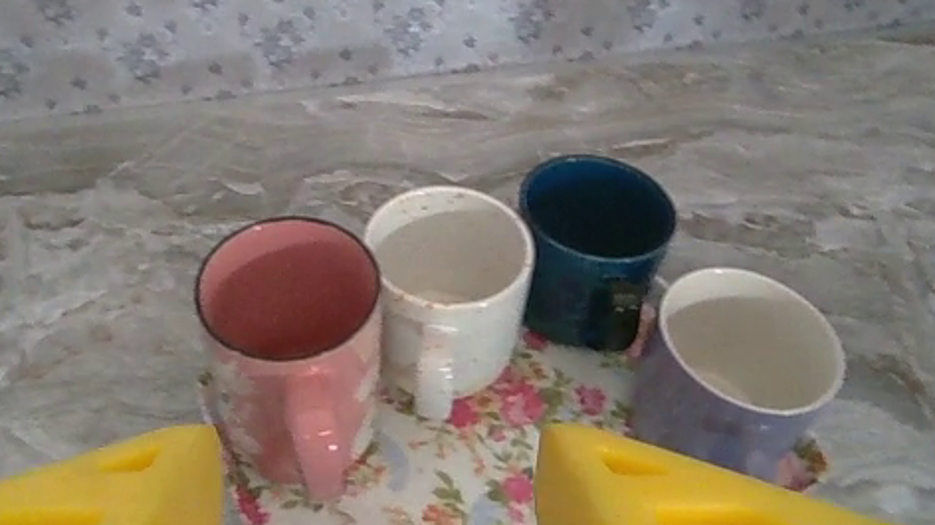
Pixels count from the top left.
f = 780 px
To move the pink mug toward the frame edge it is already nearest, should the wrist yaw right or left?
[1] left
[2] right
2
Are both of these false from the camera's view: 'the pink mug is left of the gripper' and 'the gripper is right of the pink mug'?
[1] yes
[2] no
2
